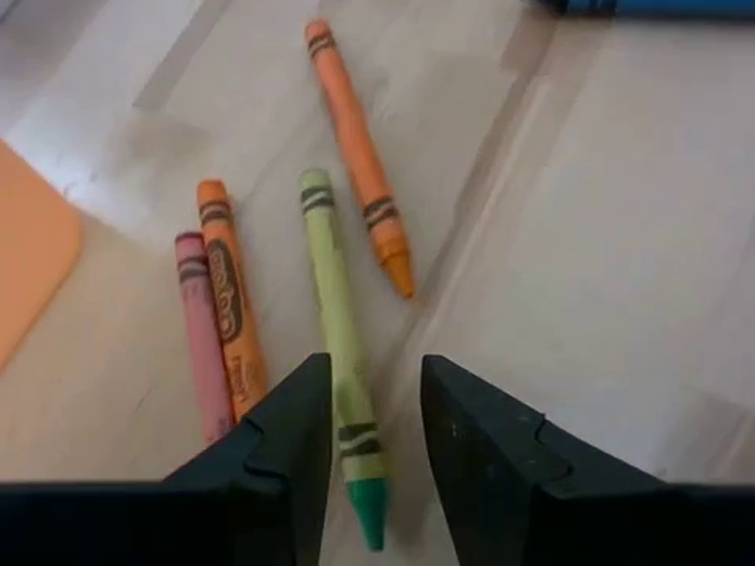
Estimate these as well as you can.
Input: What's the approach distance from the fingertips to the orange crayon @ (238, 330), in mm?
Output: About 16 mm, forward only.
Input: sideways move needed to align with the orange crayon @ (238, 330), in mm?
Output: I'd say 33 mm left.
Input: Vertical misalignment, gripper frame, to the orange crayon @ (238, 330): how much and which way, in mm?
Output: Estimate: 3 mm up.
